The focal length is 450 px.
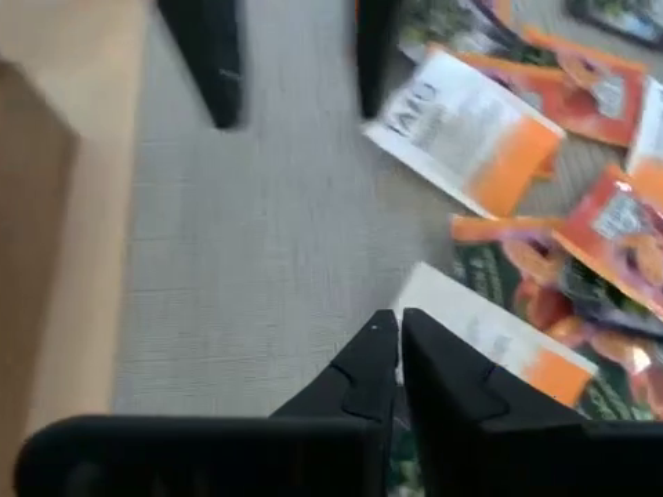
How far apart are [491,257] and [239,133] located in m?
0.138

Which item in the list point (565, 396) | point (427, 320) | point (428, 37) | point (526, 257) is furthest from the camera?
point (428, 37)

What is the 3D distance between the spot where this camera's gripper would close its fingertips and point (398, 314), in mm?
79

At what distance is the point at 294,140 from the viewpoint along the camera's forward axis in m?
0.229

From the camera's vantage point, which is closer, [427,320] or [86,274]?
[427,320]

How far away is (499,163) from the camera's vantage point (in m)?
0.219

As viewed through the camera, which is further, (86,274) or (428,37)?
(428,37)

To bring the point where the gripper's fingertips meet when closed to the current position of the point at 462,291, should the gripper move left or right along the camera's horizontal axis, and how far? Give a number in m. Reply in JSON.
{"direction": "right", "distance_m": 0.039}

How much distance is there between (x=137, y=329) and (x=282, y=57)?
0.162 meters

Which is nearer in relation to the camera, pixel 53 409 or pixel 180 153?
pixel 53 409

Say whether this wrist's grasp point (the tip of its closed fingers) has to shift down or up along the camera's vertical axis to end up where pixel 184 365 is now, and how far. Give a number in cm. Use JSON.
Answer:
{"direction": "down", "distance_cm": 2.7}

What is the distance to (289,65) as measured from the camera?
9.78 inches

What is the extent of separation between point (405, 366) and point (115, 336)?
0.467 feet

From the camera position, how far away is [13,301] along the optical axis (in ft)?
0.580

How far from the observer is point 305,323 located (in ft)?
0.629

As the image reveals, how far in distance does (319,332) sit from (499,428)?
0.460 feet

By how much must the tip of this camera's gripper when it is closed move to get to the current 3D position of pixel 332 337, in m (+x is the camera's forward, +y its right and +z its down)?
(0.081, -0.016, 0.018)

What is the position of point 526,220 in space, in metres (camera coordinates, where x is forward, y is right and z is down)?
(0.208, 0.094, -0.014)

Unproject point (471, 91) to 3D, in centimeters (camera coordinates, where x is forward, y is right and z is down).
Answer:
(22.9, 7.3, -8.2)

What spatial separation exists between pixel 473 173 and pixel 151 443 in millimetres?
208

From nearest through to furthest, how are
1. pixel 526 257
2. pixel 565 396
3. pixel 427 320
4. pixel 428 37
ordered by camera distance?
pixel 427 320 < pixel 565 396 < pixel 526 257 < pixel 428 37

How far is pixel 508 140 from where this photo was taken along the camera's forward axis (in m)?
0.222

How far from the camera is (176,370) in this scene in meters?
0.183

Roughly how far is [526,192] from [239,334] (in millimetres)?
154

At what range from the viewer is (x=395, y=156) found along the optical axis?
0.742 ft

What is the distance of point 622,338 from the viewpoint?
0.594 feet

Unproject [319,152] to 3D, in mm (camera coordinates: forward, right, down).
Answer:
(227, -6, -48)
